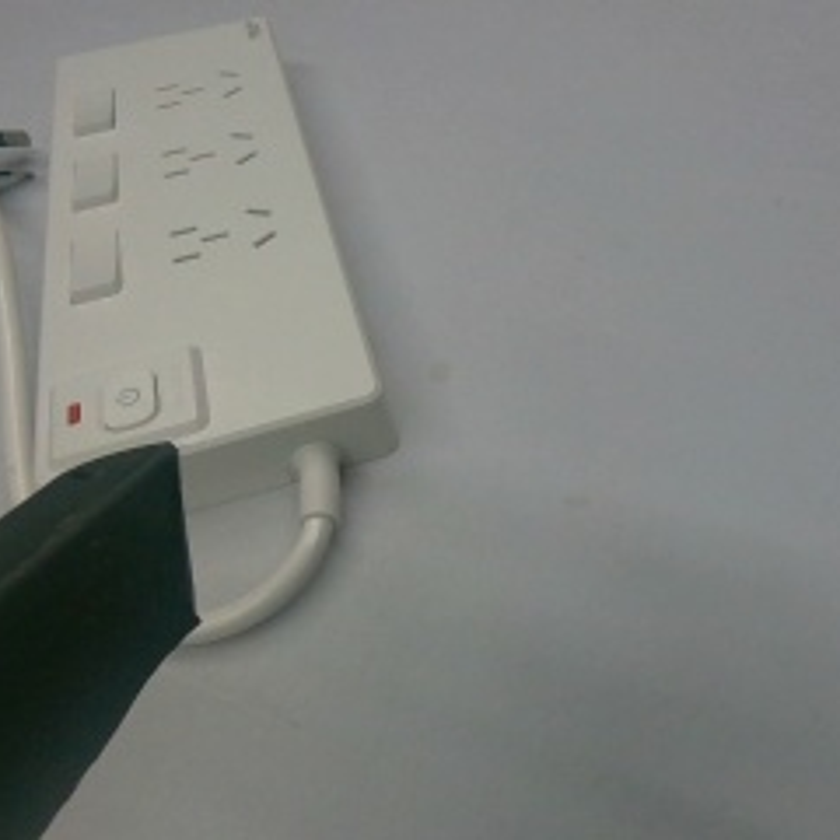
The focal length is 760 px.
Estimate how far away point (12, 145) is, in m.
0.286
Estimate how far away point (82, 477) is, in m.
0.079
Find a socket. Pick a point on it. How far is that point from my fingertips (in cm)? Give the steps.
Where the fingertips would meet: at (545, 463), depth ≈ 11.2 cm
Socket: at (204, 355), depth ≈ 20.1 cm
Forward = object depth − fingertip depth = 20.1 − 11.2 = 8.9 cm
Right of the fingertips ≈ -8.3 cm
Down from the fingertips ≈ -2.3 cm
Straight-line distance = √(forward² + right² + down²) = √(8.9² + (-8.3)² + (-2.3)²) = 12.4 cm
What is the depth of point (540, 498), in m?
0.199
